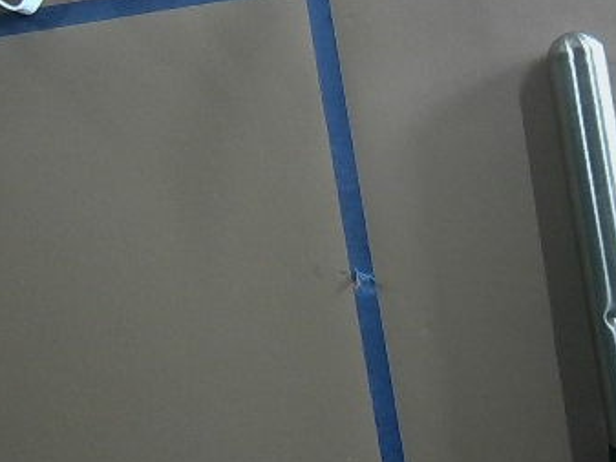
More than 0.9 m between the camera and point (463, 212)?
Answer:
No
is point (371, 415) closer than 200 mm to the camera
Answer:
No
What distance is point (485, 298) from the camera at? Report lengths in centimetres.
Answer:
Approximately 36.5 cm
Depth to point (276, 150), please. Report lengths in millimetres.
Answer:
Approximately 366 mm
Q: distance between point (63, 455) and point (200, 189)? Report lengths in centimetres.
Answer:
Approximately 12.8 cm
